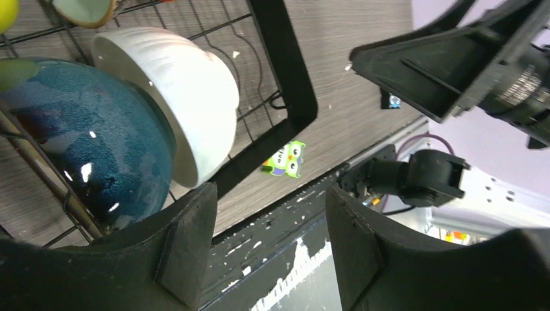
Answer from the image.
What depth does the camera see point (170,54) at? Approx. 15.0 centimetres
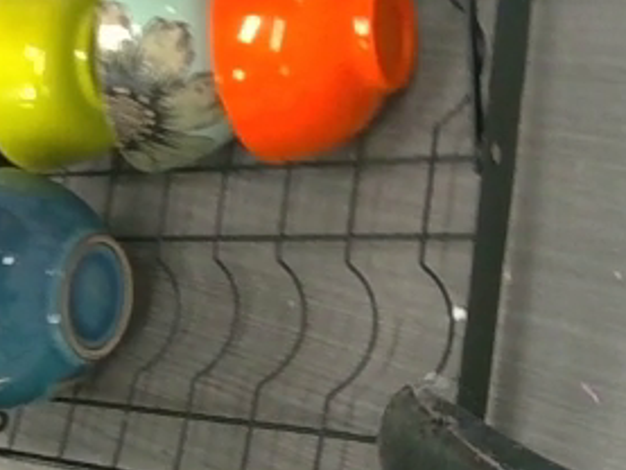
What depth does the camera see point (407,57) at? Approx. 45.1 centimetres
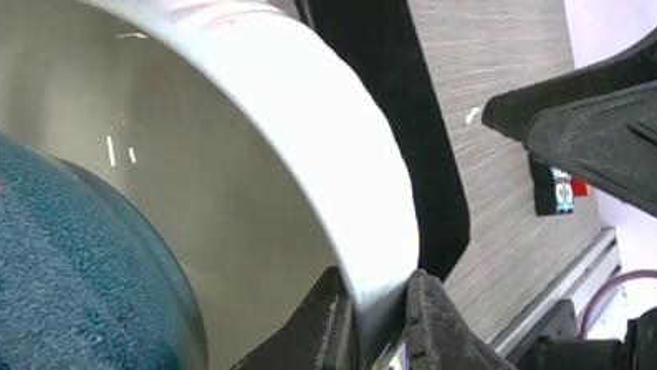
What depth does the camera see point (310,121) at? Approx. 12.1 centimetres
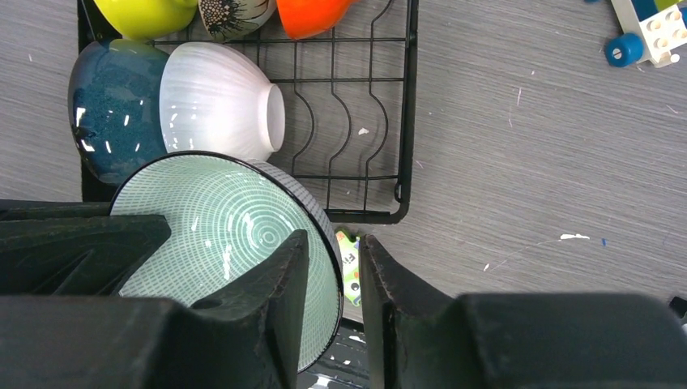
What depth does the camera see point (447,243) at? Approx. 35.4 centimetres
